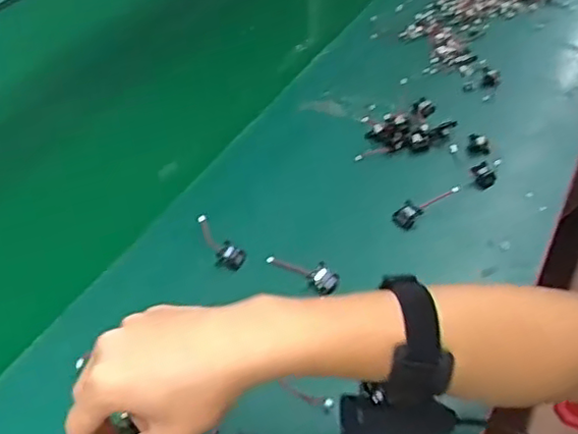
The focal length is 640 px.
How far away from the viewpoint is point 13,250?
793 millimetres

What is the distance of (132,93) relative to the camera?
0.822 m

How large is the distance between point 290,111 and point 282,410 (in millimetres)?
385

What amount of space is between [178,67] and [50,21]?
256 millimetres

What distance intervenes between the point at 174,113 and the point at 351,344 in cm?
50.7

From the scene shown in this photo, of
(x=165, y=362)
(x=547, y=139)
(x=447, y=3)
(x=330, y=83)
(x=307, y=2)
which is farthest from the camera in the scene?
(x=307, y=2)

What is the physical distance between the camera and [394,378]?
0.374m

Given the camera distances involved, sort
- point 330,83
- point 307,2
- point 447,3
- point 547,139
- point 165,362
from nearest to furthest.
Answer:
point 165,362 < point 547,139 < point 330,83 < point 447,3 < point 307,2

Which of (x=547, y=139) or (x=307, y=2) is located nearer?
(x=547, y=139)

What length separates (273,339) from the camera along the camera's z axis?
350 mm

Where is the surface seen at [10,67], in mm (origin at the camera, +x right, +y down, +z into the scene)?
(-377, -202, 877)

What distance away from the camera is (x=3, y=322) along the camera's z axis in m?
0.787

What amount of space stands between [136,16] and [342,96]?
0.385m

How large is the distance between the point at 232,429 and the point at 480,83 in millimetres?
531

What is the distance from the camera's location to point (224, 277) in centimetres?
57.4

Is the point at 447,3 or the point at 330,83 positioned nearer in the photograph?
the point at 330,83

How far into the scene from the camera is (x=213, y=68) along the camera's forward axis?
0.850 meters

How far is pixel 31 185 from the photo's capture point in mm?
796

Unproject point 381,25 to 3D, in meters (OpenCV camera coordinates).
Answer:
(0.128, -0.265, 0.895)

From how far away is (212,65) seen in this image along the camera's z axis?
855 mm

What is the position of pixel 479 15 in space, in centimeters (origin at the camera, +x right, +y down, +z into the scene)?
(27.0, -28.4, 90.9)

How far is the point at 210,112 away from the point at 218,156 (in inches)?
2.72

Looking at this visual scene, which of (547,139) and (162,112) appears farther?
(162,112)
